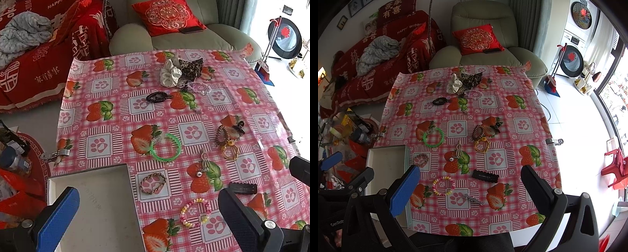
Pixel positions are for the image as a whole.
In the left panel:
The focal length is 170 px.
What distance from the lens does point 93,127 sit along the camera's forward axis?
17.82 inches

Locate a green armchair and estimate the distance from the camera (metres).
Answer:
[173,11], 0.977 metres

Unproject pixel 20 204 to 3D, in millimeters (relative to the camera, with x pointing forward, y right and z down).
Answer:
(354, -430, 242)

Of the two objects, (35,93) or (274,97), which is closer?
(35,93)

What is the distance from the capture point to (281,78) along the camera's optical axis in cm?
150.6

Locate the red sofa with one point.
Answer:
[12,70]

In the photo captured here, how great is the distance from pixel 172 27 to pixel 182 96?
74.3 cm

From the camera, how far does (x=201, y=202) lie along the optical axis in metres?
0.34

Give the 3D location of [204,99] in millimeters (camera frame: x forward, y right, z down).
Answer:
(509, 156, -86)

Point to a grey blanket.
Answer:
[17, 35]

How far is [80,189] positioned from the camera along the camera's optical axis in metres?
0.35

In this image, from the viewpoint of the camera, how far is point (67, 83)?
0.54m

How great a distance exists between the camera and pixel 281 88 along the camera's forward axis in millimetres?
1401

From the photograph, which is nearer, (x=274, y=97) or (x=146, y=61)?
(x=146, y=61)

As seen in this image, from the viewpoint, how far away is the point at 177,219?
0.32m

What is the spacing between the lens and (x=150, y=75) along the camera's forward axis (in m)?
0.57

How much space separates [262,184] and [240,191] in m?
0.08

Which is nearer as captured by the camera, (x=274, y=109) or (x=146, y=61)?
(x=274, y=109)

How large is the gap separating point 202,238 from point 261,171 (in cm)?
23.7

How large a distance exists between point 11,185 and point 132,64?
624 millimetres
